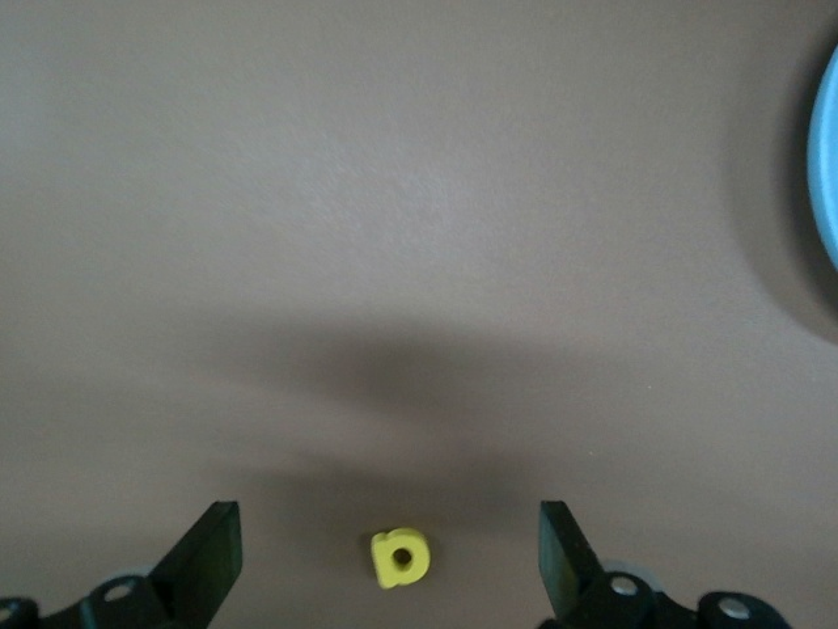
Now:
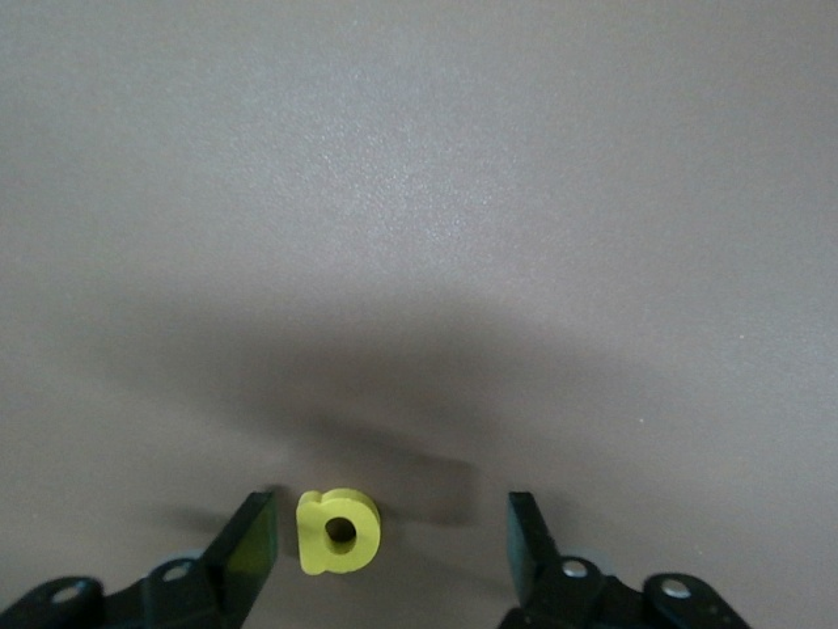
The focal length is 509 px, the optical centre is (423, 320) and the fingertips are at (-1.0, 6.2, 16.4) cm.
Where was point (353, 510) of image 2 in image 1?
[409, 541]
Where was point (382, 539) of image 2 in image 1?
[433, 555]
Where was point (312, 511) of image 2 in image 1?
[382, 547]
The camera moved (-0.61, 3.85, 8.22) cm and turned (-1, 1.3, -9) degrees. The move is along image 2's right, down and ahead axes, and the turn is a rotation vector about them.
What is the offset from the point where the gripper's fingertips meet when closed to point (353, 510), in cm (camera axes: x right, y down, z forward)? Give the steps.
Match in image 1: (409, 541)
Lens distortion: small, but there's too little parallax to triangulate reliably
Estimated depth ≈ 15.9 cm
Right of the camera = (x - centre x) × depth / focal length = (353 - 423) × 15.9 / 509 = -2.2 cm
Down from the camera = (y - centre y) × depth / focal length = (510 - 320) × 15.9 / 509 = 5.9 cm
From the fingertips = (right, down, depth) - fingertips = (-2.2, 5.9, 15.9) - (-1.0, 6.2, 16.4) = (-1.2, -0.3, -0.5) cm
Would the fingertips close on that exact spot? yes
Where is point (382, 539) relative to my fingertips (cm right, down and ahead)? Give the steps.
Match in image 1: (433, 555)
Lens distortion: small
With the camera's turn undone = (433, 555) rotated by (1, -1.3, 9) degrees = (386, 542)
Shift in x = 386 - 382 = 4 px, too small to triangulate
Estimated depth ≈ 16.6 cm
Right of the camera = (x - centre x) × depth / focal length = (382 - 423) × 16.6 / 509 = -1.3 cm
Down from the camera = (y - centre y) × depth / focal length = (539 - 320) × 16.6 / 509 = 7.1 cm
From the fingertips = (right, down, depth) - fingertips = (-1.3, 7.1, 16.6) - (-1.0, 6.2, 16.4) = (-0.3, 0.9, 0.2) cm
Would the fingertips close on that exact spot? yes
